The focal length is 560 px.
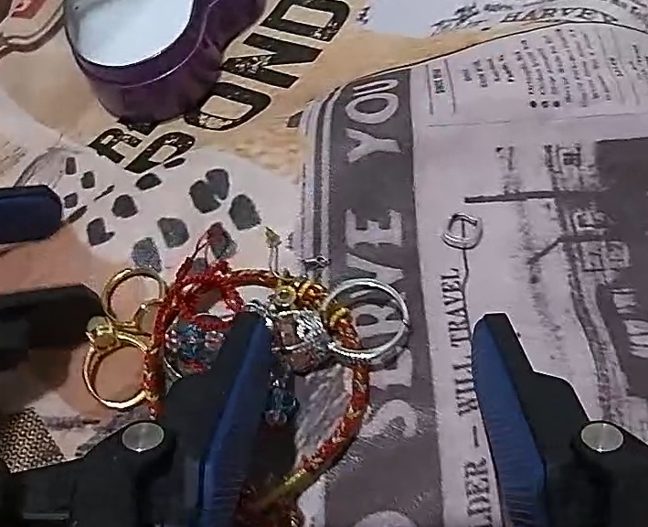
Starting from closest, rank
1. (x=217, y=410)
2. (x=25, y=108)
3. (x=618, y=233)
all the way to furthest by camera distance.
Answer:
1. (x=217, y=410)
2. (x=618, y=233)
3. (x=25, y=108)

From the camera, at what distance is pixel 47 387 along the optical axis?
0.444 feet

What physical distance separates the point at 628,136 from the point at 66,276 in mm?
178

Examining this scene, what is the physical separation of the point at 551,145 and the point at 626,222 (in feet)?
0.110

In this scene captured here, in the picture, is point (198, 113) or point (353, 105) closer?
point (353, 105)

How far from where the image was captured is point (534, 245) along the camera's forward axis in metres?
0.148

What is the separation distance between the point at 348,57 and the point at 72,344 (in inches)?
6.40

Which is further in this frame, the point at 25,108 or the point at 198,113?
the point at 25,108

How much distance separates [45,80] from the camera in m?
0.266

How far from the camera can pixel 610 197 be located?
0.506 ft

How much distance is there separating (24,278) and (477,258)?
132 millimetres

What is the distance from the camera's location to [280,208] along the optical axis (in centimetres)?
15.7

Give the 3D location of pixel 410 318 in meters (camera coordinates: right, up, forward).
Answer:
(0.021, -0.014, 0.138)

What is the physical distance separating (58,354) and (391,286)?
9.2cm

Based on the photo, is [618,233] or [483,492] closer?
[483,492]

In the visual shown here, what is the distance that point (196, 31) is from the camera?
0.727 ft

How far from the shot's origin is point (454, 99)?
0.163m

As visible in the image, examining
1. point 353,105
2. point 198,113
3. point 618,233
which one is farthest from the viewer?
point 198,113

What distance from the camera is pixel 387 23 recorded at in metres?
0.236

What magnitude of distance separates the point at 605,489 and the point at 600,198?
0.107 metres

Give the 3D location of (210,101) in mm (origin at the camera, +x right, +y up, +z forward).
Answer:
(-51, 70, 239)

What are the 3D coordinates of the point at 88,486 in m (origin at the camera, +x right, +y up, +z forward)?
(-0.032, -0.031, 0.068)

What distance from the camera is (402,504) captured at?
0.364 ft
